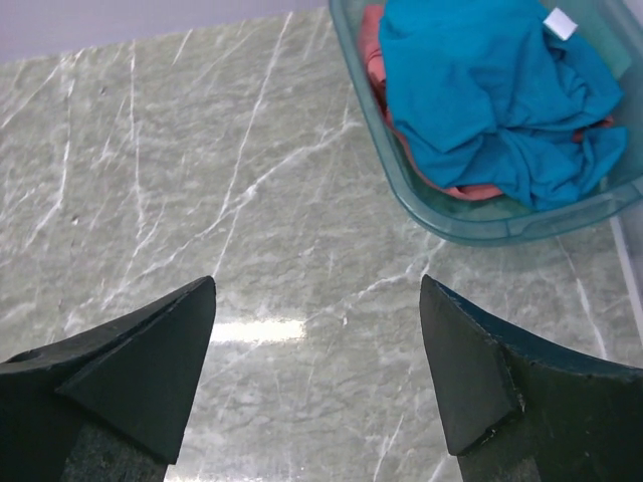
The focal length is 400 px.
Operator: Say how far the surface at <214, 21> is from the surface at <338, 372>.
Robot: 502 millimeters
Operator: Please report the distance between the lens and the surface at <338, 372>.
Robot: 378 millimeters
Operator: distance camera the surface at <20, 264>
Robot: 488 millimeters
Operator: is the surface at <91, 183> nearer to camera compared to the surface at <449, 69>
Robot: no
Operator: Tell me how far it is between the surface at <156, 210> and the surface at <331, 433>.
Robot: 321 millimeters
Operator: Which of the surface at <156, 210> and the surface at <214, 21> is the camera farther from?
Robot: the surface at <214, 21>
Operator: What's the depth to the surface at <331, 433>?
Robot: 361 millimeters
